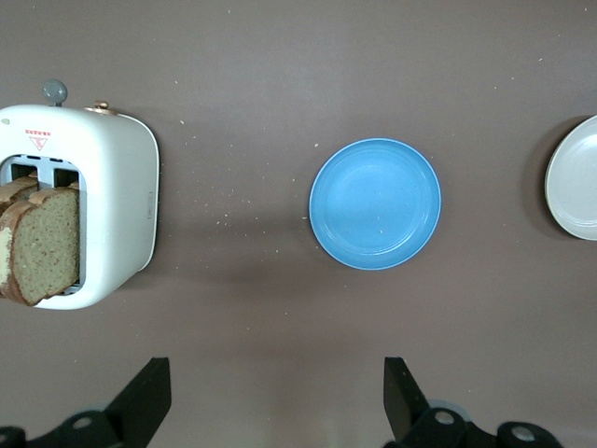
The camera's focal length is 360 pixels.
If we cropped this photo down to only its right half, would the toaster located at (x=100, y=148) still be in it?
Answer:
no
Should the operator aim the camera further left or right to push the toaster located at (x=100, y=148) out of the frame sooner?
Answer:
right
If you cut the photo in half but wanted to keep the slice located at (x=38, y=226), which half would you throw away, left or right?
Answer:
right
